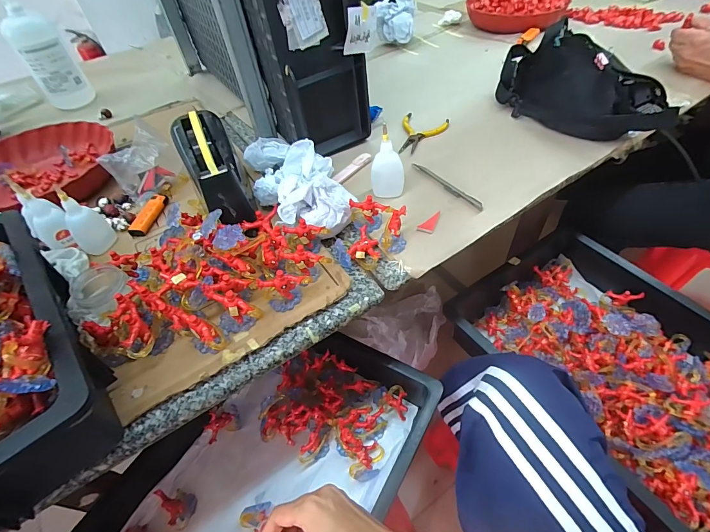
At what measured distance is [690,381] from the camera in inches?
19.44

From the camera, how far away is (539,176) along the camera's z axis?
0.511m

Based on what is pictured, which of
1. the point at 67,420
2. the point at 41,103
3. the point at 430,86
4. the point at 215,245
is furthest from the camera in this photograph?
the point at 41,103

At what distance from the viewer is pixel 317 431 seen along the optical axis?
0.525 meters

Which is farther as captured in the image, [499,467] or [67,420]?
[499,467]

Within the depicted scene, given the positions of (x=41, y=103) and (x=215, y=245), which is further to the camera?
(x=41, y=103)

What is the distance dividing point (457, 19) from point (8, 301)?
45.34 inches

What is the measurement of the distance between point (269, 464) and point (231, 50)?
60.3cm

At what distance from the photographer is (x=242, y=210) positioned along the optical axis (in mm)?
461

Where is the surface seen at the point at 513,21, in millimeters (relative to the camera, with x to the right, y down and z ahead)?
(387, -594, 876)

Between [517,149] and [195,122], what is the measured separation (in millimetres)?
460

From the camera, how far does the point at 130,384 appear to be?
363mm

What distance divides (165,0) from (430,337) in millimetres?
1128

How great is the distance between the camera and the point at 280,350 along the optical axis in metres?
0.382

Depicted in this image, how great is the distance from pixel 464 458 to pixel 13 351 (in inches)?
15.77

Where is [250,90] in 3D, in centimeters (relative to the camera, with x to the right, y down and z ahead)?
(-16.0, -26.8, 55.4)

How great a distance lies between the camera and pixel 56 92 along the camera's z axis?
0.836 metres

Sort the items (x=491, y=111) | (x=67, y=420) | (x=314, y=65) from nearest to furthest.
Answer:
1. (x=67, y=420)
2. (x=314, y=65)
3. (x=491, y=111)

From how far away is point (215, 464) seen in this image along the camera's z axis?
21.42 inches

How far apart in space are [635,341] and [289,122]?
2.069 feet

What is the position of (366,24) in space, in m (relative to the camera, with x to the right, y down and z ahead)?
(0.016, -0.325, 0.487)

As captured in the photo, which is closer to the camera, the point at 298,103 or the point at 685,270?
the point at 298,103

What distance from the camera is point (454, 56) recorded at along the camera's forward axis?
2.789 feet
